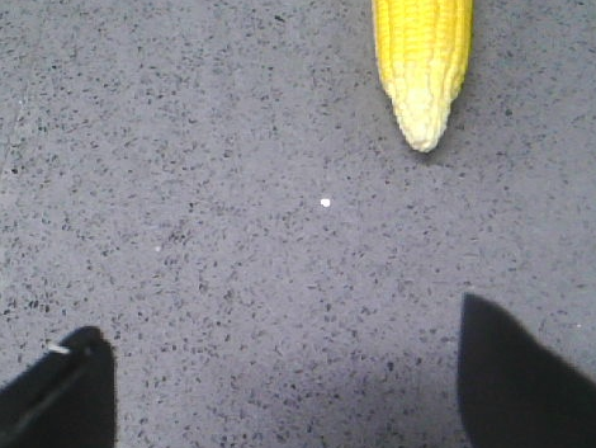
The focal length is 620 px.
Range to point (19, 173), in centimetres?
About 28 centimetres.
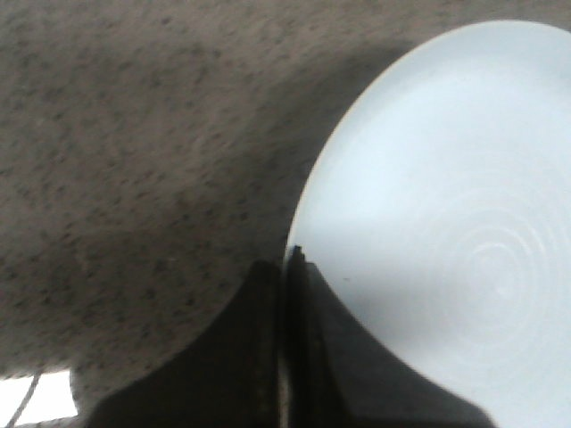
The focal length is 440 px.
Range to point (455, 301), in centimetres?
About 18 centimetres.
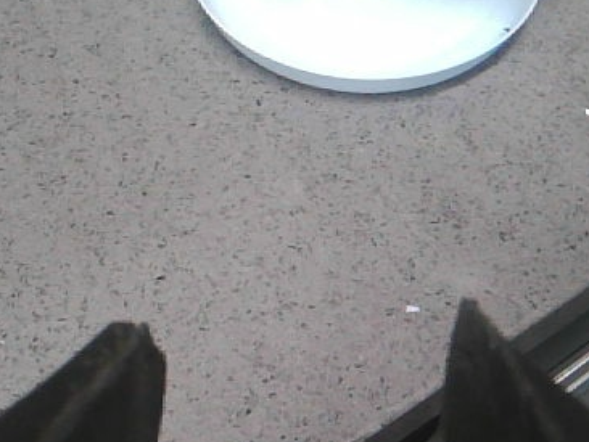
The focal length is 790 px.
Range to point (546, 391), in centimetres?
About 10 centimetres.
